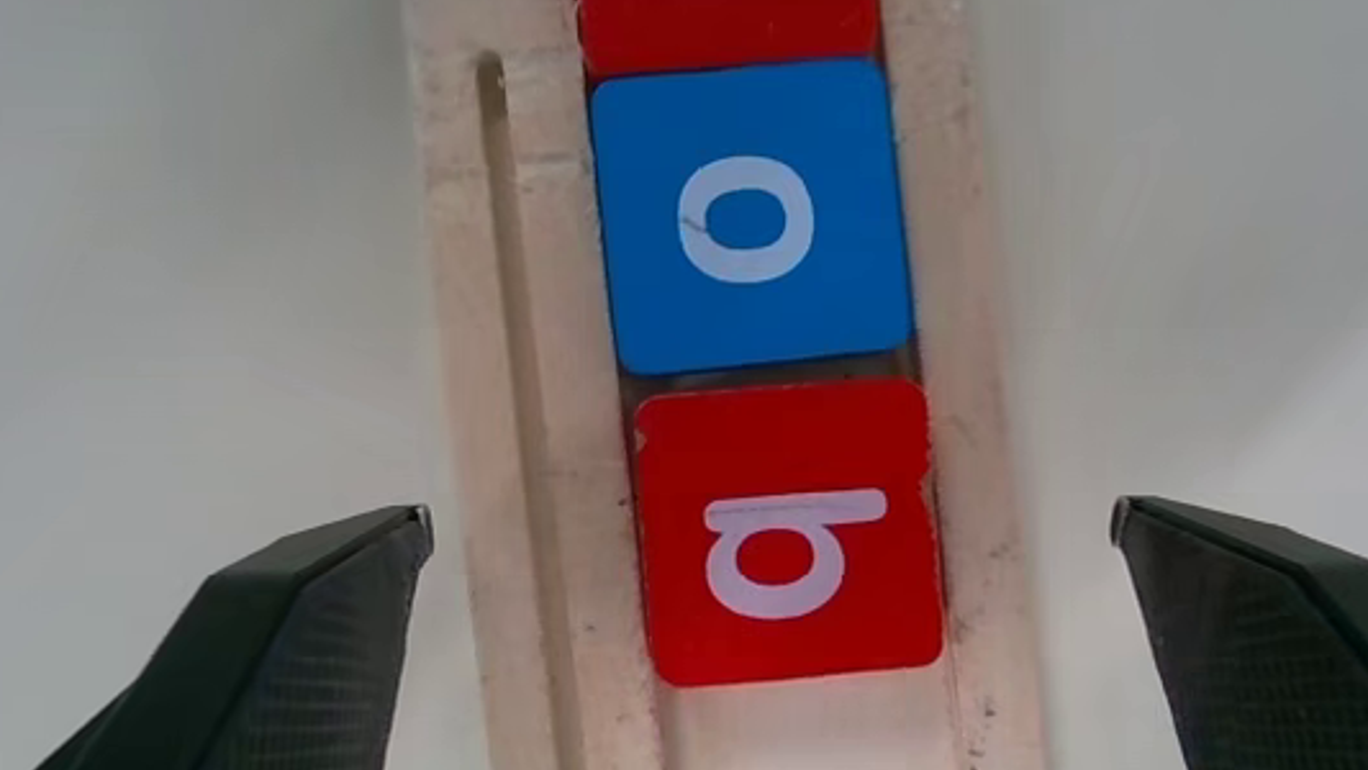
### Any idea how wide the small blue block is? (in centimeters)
3.1 cm

